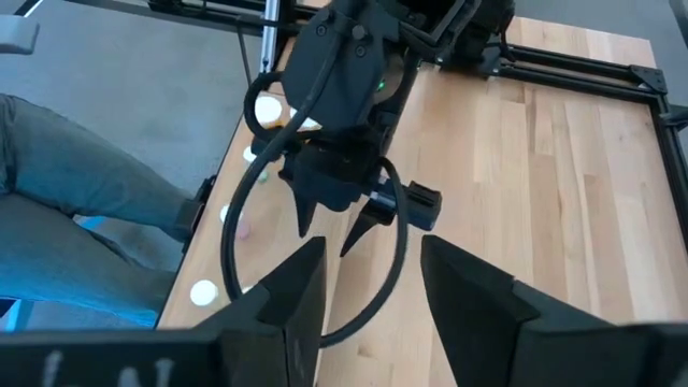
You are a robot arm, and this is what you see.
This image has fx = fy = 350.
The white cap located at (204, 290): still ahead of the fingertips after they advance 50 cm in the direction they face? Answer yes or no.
No.
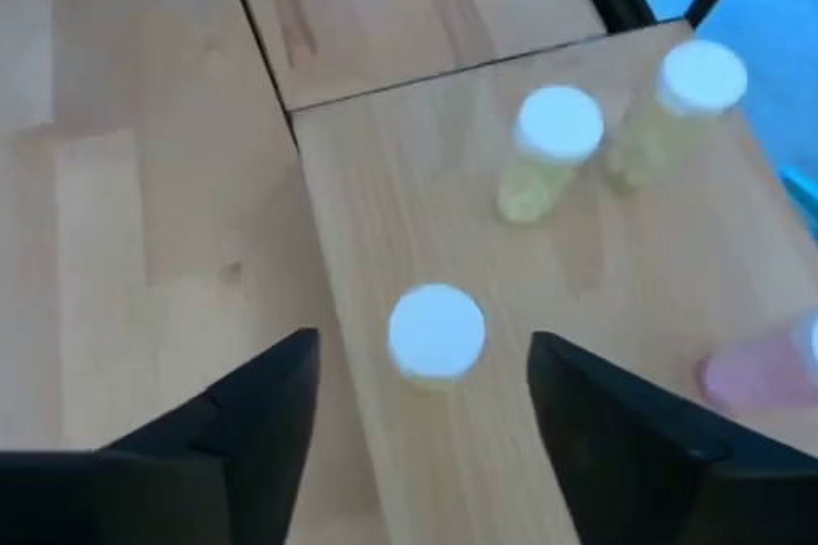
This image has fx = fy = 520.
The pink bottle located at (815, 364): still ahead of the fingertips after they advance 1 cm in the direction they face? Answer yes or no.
Yes.
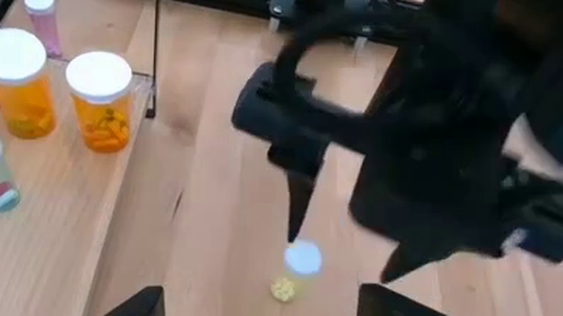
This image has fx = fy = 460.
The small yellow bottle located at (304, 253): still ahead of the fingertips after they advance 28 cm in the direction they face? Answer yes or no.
No.
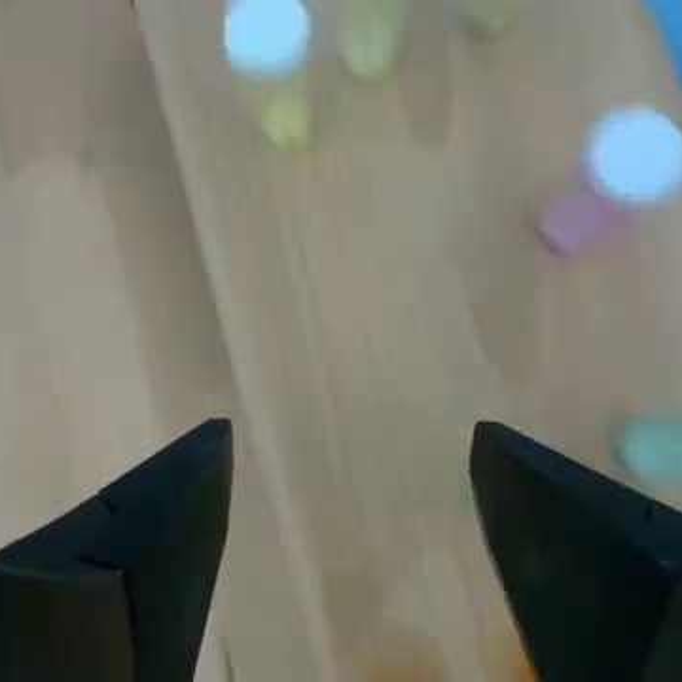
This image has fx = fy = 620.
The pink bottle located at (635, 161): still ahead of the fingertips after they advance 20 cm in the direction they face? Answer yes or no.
No.
